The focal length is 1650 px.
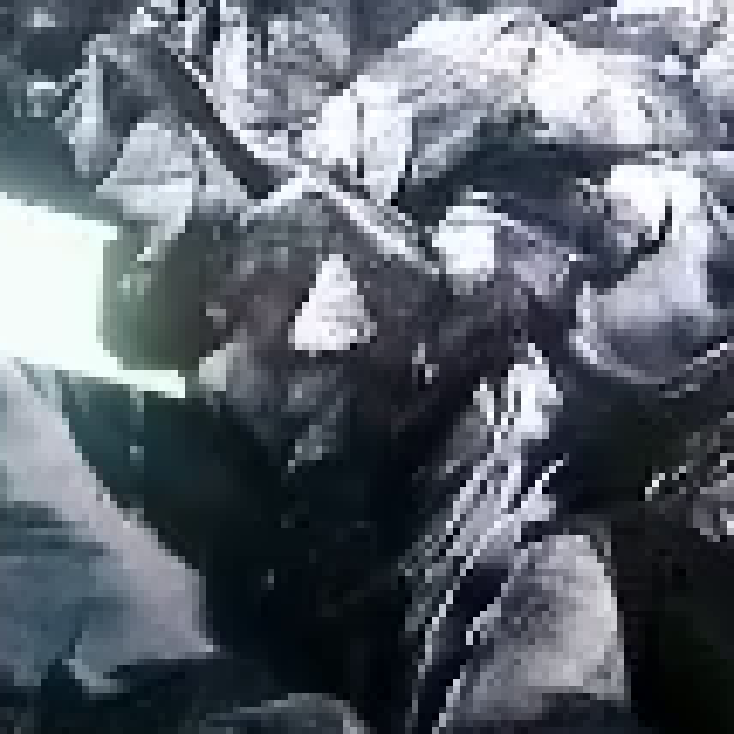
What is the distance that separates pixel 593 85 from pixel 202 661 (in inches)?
5.60

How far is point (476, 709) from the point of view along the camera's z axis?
349 mm

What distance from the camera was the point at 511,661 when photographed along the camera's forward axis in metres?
0.348

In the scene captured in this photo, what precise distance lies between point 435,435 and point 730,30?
0.326ft

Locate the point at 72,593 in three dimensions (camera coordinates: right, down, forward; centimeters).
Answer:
(-6.1, 4.7, 34.1)

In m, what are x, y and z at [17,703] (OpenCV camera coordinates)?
(-0.073, 0.070, 0.345)

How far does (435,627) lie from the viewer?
1.135 ft

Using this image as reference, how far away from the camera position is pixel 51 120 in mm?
321

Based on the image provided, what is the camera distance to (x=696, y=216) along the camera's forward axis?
0.332 m

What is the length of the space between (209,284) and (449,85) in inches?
2.45

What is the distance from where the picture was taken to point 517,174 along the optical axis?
0.329 m

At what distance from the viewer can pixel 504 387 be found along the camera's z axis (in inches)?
13.28

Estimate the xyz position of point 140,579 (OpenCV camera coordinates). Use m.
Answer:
(-0.047, 0.044, 0.341)

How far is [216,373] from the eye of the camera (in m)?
0.335

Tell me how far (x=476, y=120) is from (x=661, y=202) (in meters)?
0.040

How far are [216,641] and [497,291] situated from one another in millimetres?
93

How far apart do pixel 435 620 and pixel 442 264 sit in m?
0.074

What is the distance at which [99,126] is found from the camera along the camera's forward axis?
323 mm
